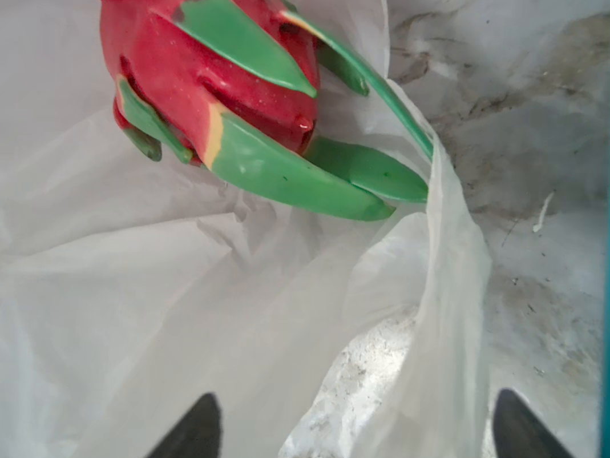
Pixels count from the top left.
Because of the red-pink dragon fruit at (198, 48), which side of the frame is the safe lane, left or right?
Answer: right
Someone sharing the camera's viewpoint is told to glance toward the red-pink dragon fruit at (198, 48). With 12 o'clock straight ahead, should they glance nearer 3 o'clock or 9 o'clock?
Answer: 9 o'clock
